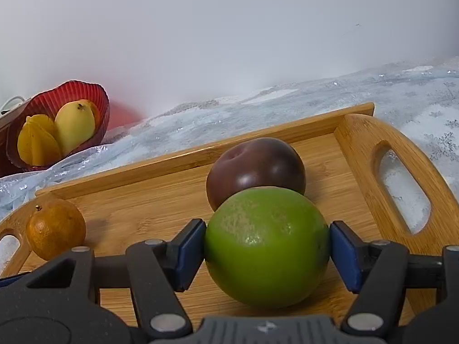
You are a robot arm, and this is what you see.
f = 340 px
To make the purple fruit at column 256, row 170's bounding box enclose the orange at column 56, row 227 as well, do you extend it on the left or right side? left
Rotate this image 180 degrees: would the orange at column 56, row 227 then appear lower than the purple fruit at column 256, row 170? no
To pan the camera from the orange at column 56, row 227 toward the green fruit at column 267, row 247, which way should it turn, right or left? right
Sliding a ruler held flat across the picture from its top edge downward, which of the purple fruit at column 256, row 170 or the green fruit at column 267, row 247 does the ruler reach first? the purple fruit
